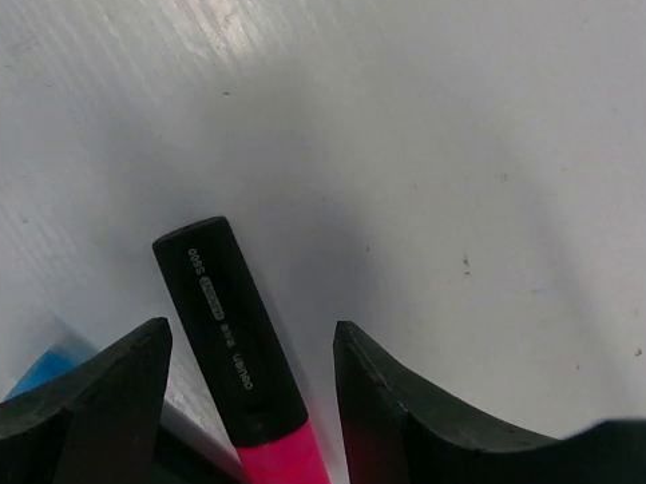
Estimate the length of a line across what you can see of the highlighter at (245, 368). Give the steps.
True size ≈ 2.6 cm
Edges: (208, 384), (282, 354)
Size in pixels = √((282 - 208)² + (384 - 354)²) = 80 px
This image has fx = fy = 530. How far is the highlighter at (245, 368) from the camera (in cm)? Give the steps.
Depth = focal length · true size / size in pixels = 530 · 2.6 / 80 = 17.2 cm
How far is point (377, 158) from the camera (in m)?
0.162
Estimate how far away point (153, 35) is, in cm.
14.7
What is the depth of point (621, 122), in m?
0.165
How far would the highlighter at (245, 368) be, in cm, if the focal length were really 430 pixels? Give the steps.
Depth = focal length · true size / size in pixels = 430 · 2.6 / 80 = 14.0 cm
